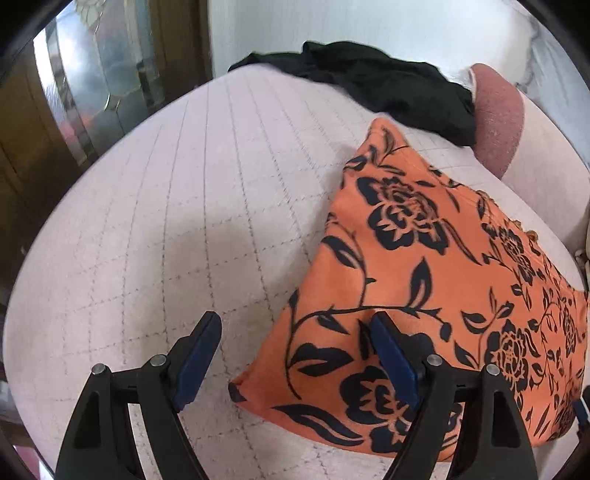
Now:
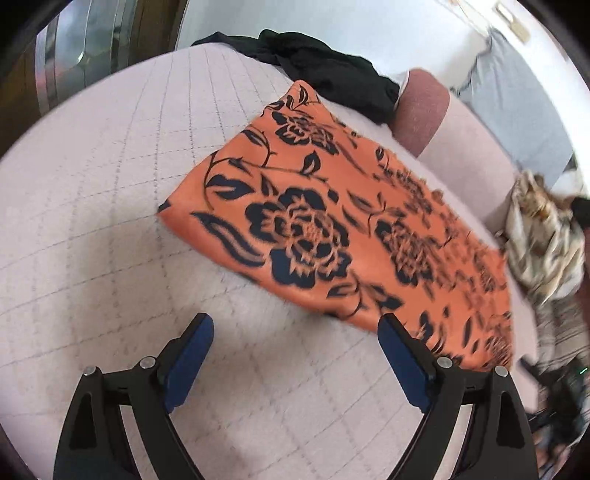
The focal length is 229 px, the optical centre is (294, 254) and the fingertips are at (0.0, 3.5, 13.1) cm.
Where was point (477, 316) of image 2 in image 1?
[554, 399]
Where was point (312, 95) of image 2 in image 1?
[399, 137]
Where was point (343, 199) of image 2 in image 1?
[455, 329]
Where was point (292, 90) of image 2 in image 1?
[373, 136]
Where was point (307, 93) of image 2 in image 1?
[393, 137]
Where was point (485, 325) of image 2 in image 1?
[559, 402]
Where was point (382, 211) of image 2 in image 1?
[493, 319]
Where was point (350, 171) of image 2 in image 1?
[463, 269]
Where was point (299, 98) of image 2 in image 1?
[384, 147]
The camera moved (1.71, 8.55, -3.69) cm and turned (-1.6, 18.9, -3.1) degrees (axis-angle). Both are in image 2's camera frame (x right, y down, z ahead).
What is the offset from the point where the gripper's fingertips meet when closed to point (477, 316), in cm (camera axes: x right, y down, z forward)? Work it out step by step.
Same point in image 1: (554, 399)
Lens distortion: too large to triangulate
Depth by eye ≈ 19.1 cm
Right of the camera ≈ 20.7 cm
Down from the camera ≈ 7.0 cm
Offset = (right, down, depth) - fingertips = (20.7, 7.0, 19.1) - (0.0, 3.5, 13.1) = (20.7, 3.5, 6.0) cm
If I closed now, would that point be between the fingertips? no
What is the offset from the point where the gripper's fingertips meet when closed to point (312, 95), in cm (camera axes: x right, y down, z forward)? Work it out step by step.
Same point in image 1: (399, 137)
Lens distortion: too large to triangulate
Depth by eye ≈ 22.4 cm
Right of the camera ≈ 2.1 cm
Down from the camera ≈ -18.9 cm
Offset = (right, down, depth) - fingertips = (2.1, -18.9, 22.4) - (0.0, 3.5, 13.1) = (2.1, -22.4, 9.3) cm
If I closed now, would that point be between the fingertips? no
